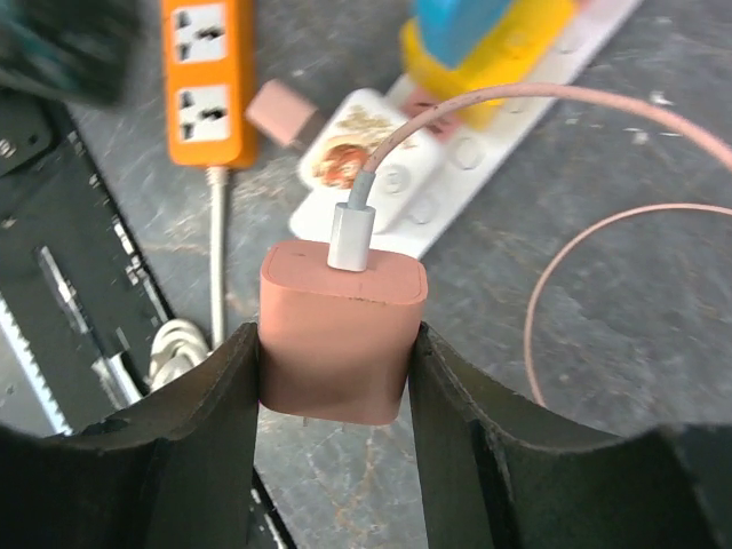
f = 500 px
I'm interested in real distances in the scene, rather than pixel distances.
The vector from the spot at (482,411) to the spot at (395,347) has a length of 0.044 metres.
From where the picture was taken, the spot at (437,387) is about 0.102 metres away.
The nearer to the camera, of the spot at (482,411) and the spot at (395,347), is the spot at (482,411).
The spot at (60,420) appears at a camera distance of 0.369 metres.
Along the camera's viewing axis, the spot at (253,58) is 0.331 metres out.
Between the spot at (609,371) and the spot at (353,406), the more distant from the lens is the spot at (609,371).
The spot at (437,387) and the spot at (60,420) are 0.378 metres apart.
